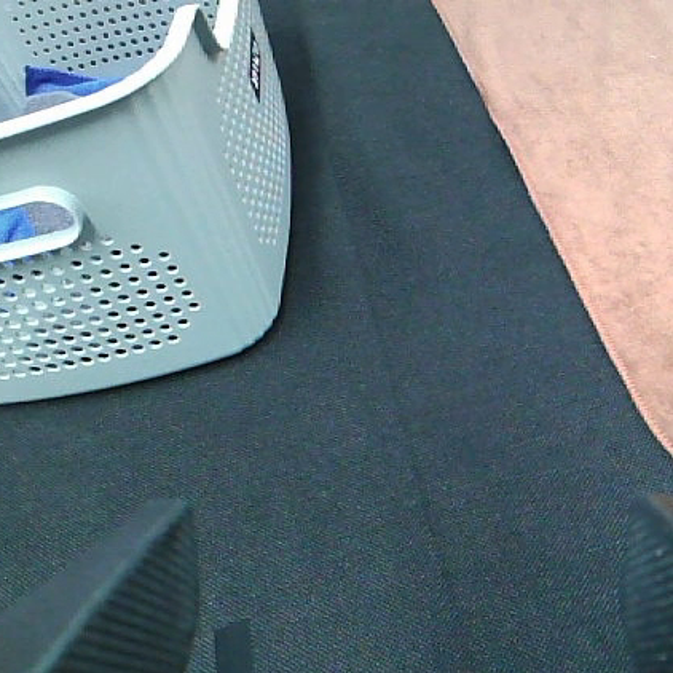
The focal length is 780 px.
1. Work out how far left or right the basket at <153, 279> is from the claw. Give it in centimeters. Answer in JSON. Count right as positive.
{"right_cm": -12.3}
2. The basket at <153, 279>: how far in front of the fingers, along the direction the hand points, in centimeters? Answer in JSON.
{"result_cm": 28.1}
